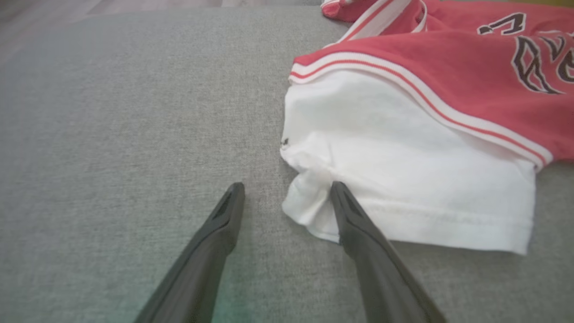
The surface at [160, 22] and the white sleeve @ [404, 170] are two hundred seventy-one millimetres apart.
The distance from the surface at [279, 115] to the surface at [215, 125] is forty millimetres.
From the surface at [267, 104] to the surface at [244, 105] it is fifteen millimetres.
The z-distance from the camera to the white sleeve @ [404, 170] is one hundred nine millimetres.
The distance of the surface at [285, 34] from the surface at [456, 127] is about one hundred sixty-one millimetres.
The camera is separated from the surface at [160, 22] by two hundred twenty-one millimetres.
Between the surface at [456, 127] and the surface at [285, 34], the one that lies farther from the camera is the surface at [285, 34].
